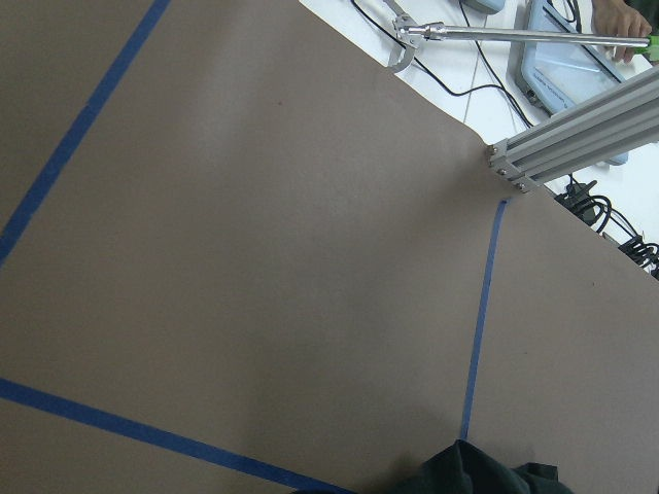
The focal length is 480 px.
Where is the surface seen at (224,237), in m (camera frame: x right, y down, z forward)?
(-0.081, -0.010, 0.368)

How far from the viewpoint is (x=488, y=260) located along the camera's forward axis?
0.519 meters

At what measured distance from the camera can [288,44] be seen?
44.3 cm

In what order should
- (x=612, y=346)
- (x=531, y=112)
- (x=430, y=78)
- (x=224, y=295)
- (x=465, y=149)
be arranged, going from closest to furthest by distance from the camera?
(x=224, y=295) → (x=465, y=149) → (x=612, y=346) → (x=430, y=78) → (x=531, y=112)

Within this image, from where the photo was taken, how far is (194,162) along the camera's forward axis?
369mm

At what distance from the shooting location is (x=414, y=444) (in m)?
0.411

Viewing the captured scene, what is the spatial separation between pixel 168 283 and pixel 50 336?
7.8 centimetres

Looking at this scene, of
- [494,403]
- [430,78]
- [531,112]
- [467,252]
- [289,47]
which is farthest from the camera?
[531,112]

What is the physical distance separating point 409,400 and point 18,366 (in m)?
0.296

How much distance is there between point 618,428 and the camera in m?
0.575

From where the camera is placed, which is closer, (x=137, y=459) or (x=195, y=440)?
(x=137, y=459)

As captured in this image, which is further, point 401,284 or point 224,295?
point 401,284

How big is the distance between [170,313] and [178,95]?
0.558 ft

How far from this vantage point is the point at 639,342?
25.30 inches

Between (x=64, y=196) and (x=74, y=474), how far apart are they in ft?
0.570

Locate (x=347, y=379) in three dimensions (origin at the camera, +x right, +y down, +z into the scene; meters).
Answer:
(0.014, 0.106, 0.393)

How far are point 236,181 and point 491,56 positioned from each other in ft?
1.977

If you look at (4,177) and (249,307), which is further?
(249,307)

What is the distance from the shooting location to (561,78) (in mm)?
852

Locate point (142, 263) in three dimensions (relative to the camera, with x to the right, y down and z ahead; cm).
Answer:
(-13.0, 1.0, 33.1)

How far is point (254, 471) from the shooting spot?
0.339 m

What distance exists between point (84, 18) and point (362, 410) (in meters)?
0.368

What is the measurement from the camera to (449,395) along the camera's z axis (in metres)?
0.445
